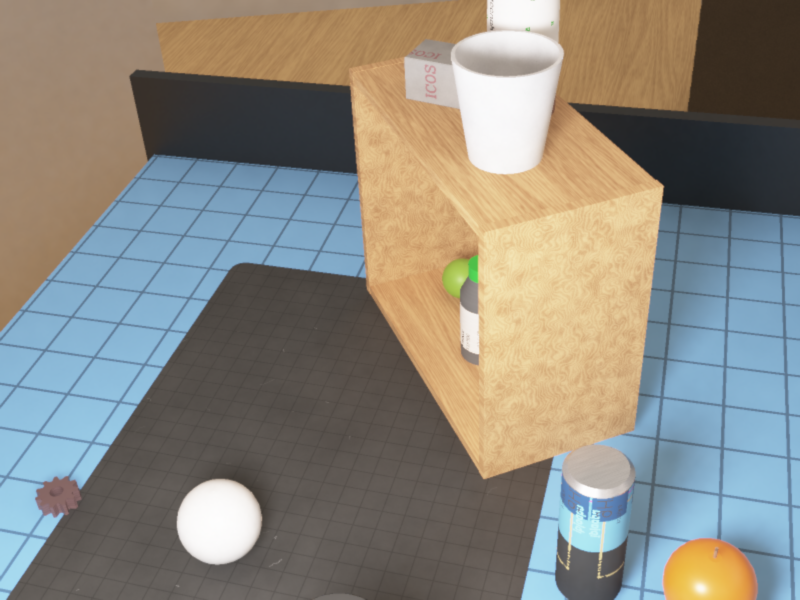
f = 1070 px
**Find the depth of the gear at (58, 496).**
0.947 meters

**Find the depth of the ball at (219, 521).**
0.853 meters

**Find the depth of the cup at (506, 102).**
0.813 meters

**Find the depth of the can at (593, 522).**
0.781 meters

